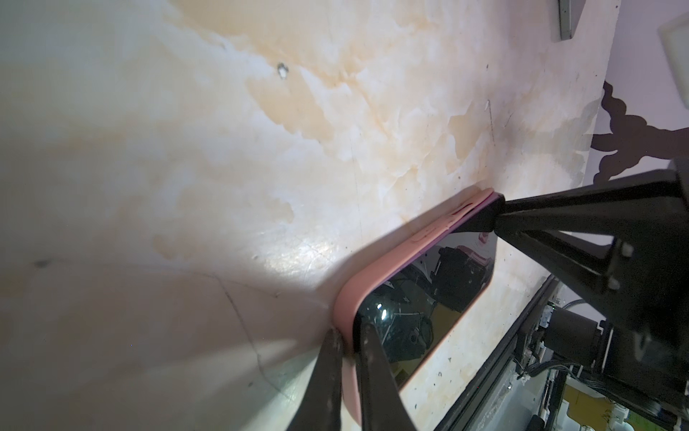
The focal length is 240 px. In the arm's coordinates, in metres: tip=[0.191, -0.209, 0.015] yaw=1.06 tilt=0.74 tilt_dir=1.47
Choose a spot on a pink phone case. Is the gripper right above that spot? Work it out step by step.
Pink phone case: pixel (400, 256)
Spot straight below the gripper: (332, 332)
Error right in the image ≈ 0.031 m
Error up in the image ≈ 0.027 m
Image right, in the arm's axes = (cos(yaw), sin(yaw)) = (cos(1.06), sin(1.06)) = (0.489, 0.872)
Image up, in the arm's axes = (-sin(yaw), cos(yaw)) = (-0.872, 0.489)
Move = error right × image right + error up × image up = 0.031 × (0.489, 0.872) + 0.027 × (-0.872, 0.489) = (-0.008, 0.040) m
Goal = tip + move = (0.191, -0.209) + (-0.008, 0.040) = (0.183, -0.169) m
Distance to move = √((-0.008)² + 0.040²) = 0.041 m
Lined up (within 0.02 m)? 0.041 ≥ 0.02, so no
